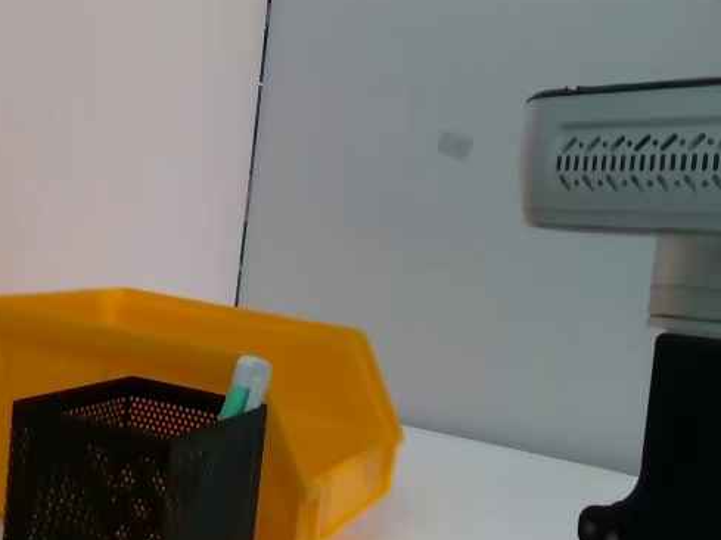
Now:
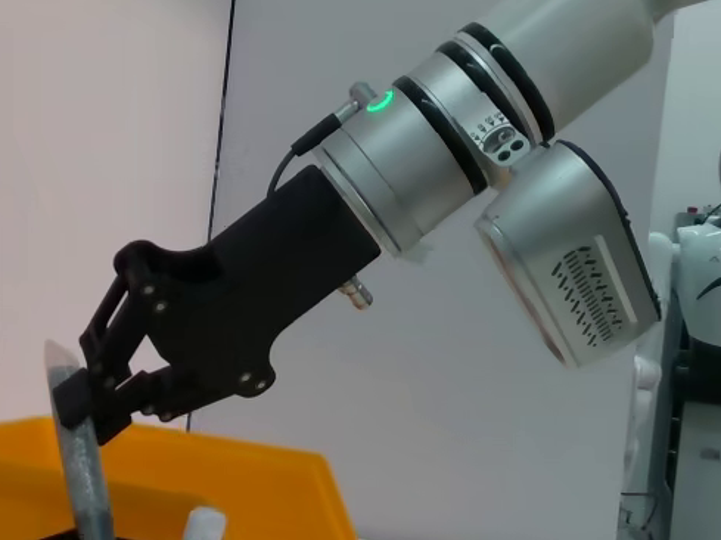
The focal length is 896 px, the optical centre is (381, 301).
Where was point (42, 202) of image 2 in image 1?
[96, 85]
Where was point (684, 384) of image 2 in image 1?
out of view
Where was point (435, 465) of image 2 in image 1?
[473, 356]
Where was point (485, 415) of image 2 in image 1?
[524, 308]
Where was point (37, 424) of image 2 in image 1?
[96, 293]
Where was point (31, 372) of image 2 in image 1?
[88, 251]
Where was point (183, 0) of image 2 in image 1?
out of view
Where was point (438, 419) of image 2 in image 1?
[477, 312]
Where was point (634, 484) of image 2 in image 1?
hidden
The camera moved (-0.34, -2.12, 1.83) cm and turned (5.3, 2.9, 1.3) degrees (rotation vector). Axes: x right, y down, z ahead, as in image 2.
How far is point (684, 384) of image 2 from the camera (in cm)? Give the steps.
Same point in image 1: out of view, so can't triangulate
Depth by eye ≈ 233.6 cm
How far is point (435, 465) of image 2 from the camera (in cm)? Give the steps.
Same point in image 1: (473, 356)
Lens distortion: small
Corrected for the turn = (473, 356) rotated by (-5.3, -2.9, -1.3) degrees = (430, 438)
Disparity in y = 438 - 465 = -27 px
Pixels from centre = 438 - 301 = 137 px
Depth = (focal length · move down - pixels from centre · move ahead) / disparity = (896 · (-2.12) - 137 · 1.83) / (-27) = (-1899.52 - 250.71) / (-27) = -2150.23 / (-27) = 79.6 cm
